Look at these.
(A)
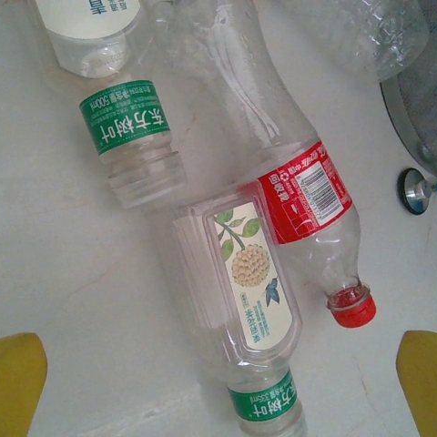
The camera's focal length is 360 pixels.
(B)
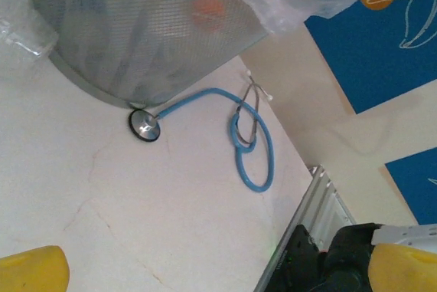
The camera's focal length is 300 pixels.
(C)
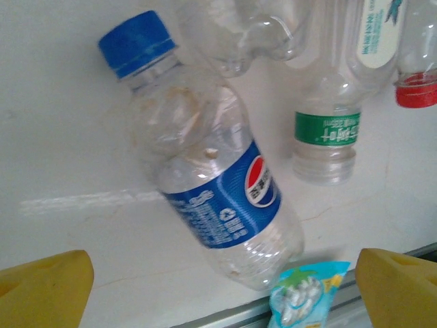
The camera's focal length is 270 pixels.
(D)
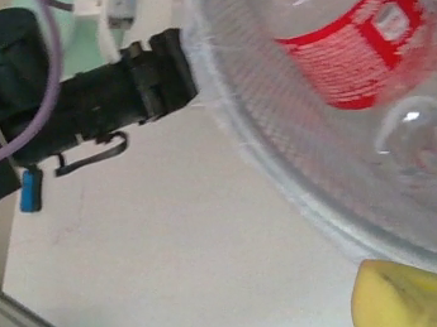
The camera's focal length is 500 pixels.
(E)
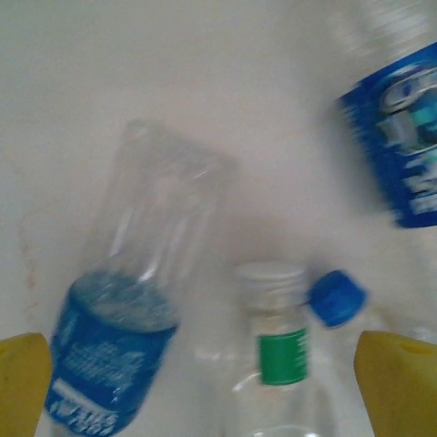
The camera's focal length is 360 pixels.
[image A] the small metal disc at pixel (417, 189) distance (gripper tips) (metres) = 0.319
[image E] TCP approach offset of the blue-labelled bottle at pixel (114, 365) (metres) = 0.058
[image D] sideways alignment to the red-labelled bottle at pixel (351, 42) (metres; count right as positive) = 0.074
